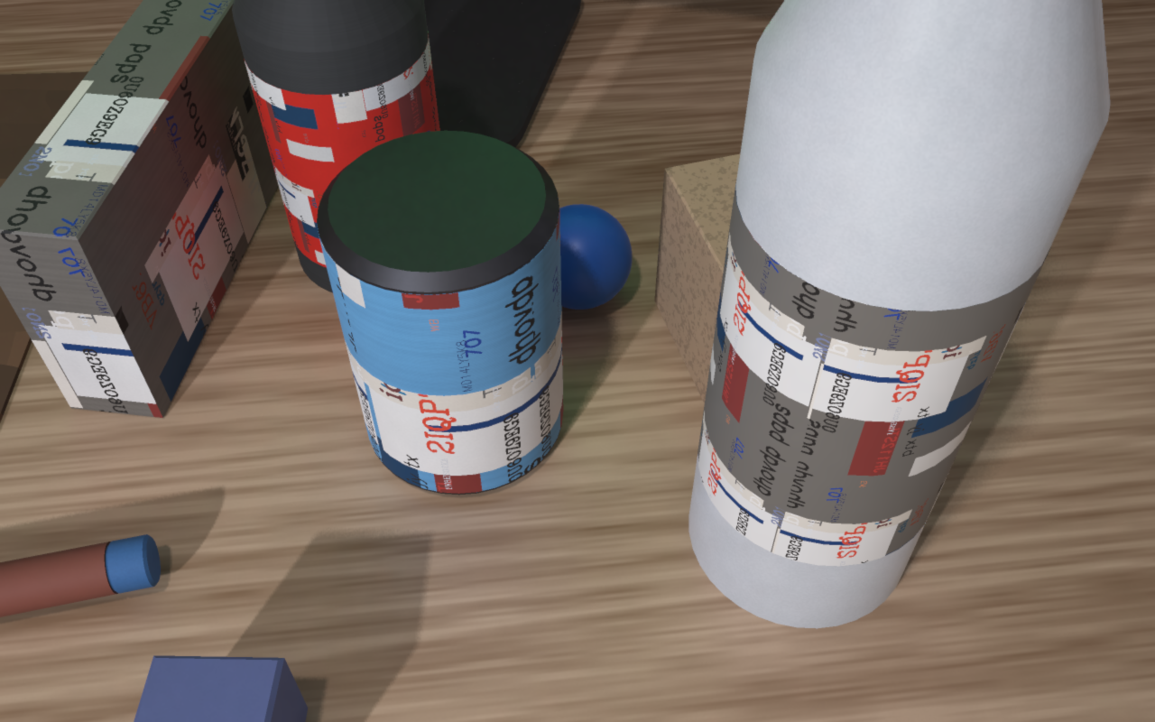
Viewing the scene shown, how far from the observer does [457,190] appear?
32.4 centimetres

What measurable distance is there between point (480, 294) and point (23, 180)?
16.9 cm

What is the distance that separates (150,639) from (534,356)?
6.14 inches

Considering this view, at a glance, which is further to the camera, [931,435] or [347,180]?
[347,180]

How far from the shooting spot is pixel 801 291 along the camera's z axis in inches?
9.58

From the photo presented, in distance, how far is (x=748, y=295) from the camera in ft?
0.860

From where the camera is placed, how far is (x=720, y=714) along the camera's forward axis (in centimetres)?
32.8

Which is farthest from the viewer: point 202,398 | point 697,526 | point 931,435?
point 202,398

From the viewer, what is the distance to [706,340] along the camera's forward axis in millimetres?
390

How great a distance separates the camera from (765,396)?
0.276 metres

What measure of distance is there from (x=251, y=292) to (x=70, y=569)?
14.8 centimetres

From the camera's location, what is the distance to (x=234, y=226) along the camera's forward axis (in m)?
0.451

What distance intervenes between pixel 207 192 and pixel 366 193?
0.132 meters

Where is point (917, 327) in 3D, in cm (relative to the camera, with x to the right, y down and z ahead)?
(7.6, -0.8, 23.8)

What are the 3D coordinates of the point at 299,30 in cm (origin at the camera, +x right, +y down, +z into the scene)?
(-9.4, -11.1, 35.6)

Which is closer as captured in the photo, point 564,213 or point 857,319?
point 857,319

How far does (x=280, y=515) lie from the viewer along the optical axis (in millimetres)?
376
